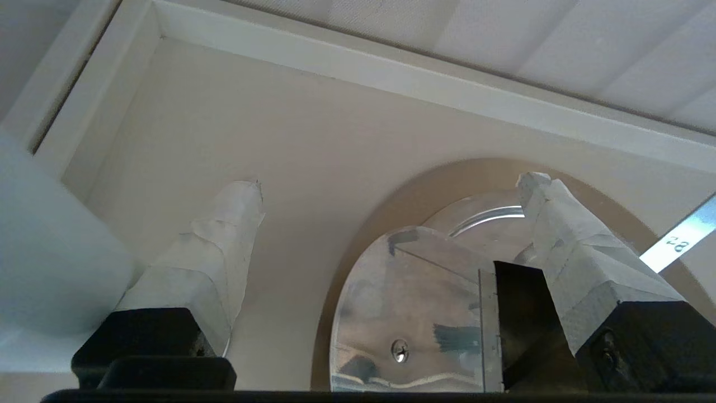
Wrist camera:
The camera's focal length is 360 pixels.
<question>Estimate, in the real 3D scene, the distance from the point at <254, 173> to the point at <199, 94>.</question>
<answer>It's about 8.1 centimeters.</answer>
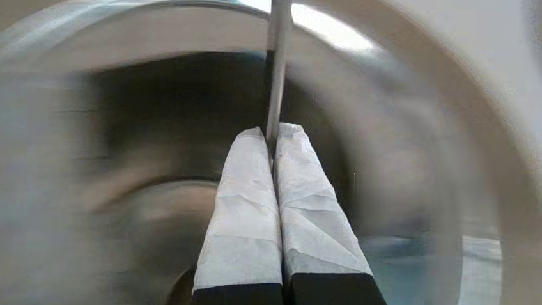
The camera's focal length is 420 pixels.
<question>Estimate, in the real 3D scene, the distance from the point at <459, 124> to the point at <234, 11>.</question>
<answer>It's about 13.8 centimeters.</answer>
